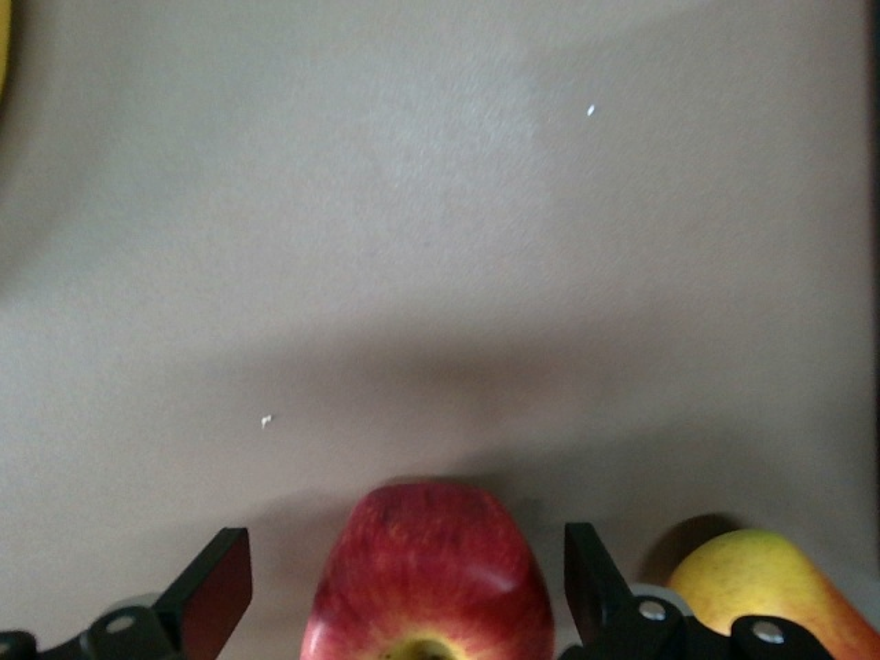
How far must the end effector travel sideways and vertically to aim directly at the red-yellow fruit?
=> 0.101 m right and 0.008 m down.
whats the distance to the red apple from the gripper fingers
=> 0.040 m in a straight line.
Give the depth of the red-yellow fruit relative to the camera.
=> It's 0.147 m away.
